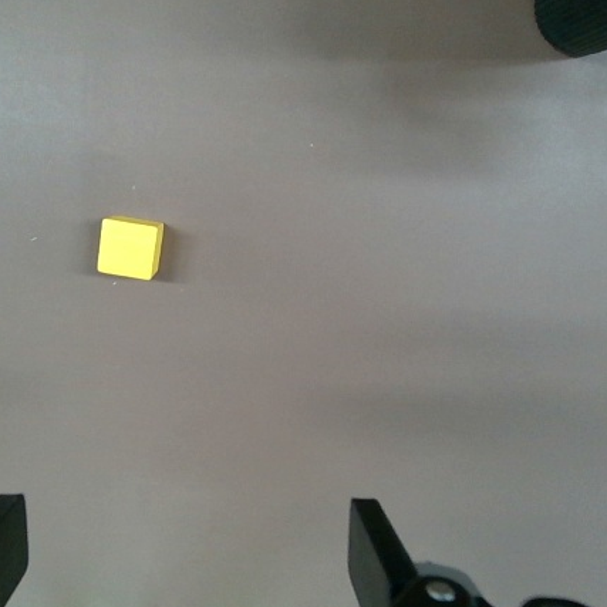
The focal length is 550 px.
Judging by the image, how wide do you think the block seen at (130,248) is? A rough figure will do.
About 6 cm.
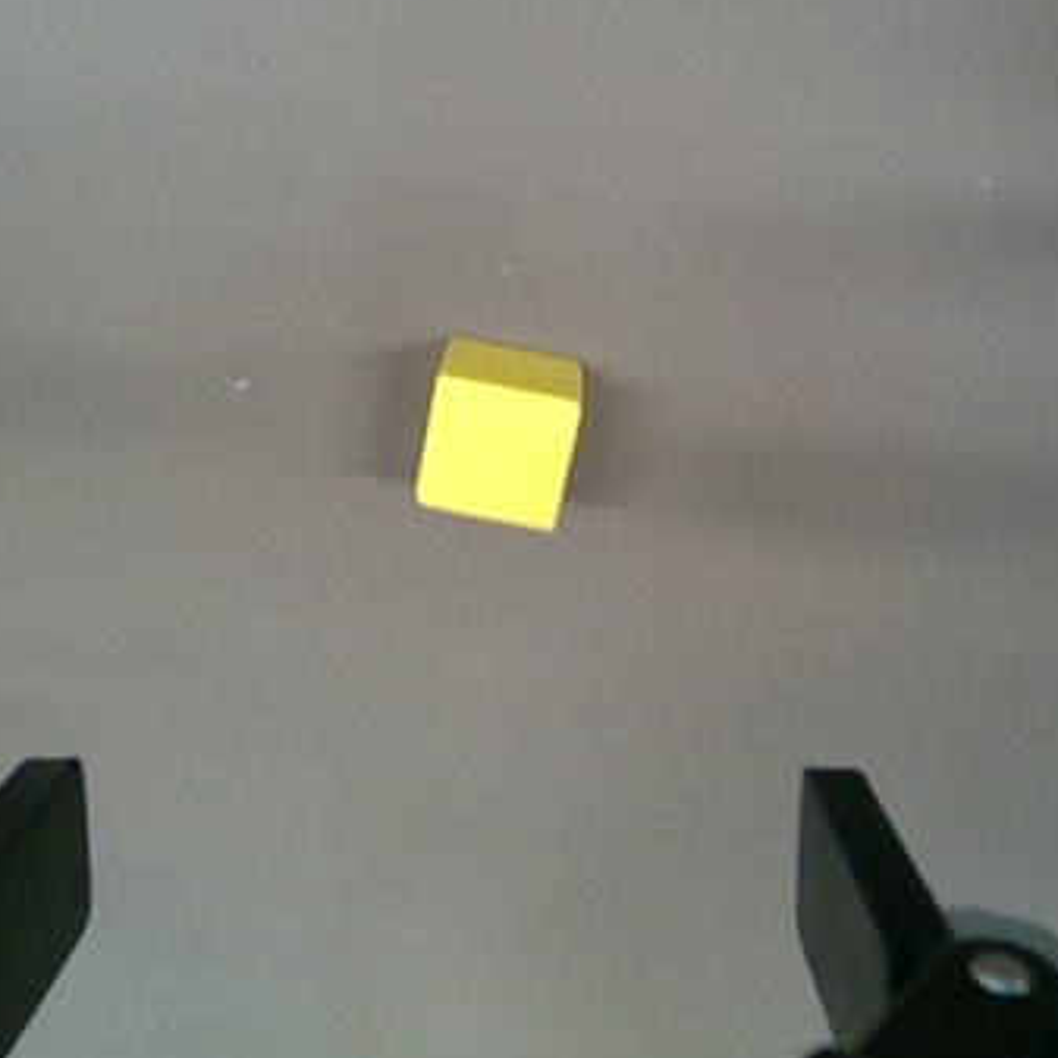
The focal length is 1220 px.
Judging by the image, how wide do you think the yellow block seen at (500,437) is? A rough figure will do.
About 5 cm.
